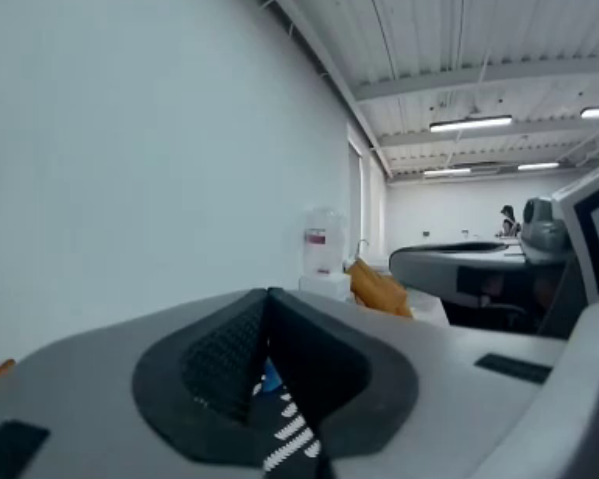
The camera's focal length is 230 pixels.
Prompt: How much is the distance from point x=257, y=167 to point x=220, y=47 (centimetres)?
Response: They're about 61.3 centimeters apart.

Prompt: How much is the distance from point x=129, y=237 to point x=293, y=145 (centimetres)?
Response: They're about 113.2 centimeters apart.

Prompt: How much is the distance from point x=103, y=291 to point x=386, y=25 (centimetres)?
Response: They're about 236.7 centimeters apart.

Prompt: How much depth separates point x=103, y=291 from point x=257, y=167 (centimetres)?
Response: I'd say 58.7 centimeters.

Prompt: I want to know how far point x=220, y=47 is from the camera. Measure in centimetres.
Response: That's 76.3 centimeters.

